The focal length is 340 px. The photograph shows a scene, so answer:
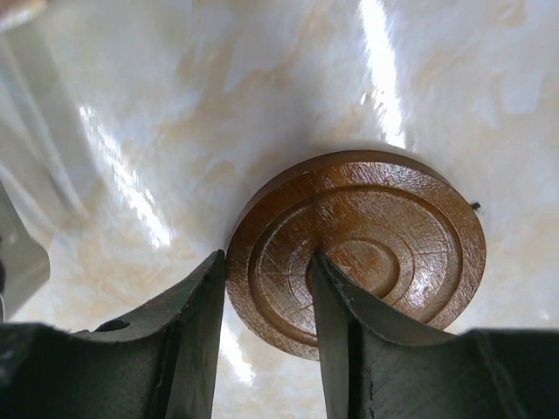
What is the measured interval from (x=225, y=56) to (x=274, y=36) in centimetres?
1.7

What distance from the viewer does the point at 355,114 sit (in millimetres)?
122

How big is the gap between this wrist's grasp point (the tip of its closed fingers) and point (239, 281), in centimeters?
1.7

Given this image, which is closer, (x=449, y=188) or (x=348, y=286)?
(x=348, y=286)

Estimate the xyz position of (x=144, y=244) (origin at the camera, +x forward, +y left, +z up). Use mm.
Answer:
(153, 60, -15)

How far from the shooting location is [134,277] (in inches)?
6.39

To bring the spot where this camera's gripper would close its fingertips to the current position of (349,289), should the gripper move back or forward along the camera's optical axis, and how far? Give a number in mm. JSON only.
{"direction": "back", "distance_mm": 49}

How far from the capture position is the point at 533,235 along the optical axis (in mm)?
146

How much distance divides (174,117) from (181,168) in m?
0.020

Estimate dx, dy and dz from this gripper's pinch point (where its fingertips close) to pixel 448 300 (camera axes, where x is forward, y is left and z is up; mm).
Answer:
(5, -80, -20)

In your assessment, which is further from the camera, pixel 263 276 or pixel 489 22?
pixel 263 276

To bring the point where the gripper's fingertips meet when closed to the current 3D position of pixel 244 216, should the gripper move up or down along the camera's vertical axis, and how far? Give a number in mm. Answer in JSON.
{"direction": "up", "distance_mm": 19}

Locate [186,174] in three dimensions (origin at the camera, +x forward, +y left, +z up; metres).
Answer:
(0.135, 0.037, 0.015)

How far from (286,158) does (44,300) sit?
144mm

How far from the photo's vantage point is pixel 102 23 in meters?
0.109

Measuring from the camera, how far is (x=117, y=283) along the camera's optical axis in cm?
16.5

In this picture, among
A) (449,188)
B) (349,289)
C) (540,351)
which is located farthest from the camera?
(449,188)

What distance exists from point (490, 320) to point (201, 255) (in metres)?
0.149

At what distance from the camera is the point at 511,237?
14.7cm

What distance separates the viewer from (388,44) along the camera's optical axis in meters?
0.110

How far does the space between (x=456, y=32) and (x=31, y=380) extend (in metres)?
0.133

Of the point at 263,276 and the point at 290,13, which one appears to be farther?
the point at 263,276

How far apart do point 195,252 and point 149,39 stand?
0.284 feet

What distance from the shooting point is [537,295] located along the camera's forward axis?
164 millimetres

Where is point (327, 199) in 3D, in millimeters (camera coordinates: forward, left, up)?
(132, -18, 5)

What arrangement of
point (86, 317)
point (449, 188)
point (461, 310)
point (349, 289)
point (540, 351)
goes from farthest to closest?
point (86, 317), point (461, 310), point (449, 188), point (349, 289), point (540, 351)

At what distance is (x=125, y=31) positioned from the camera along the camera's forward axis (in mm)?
110
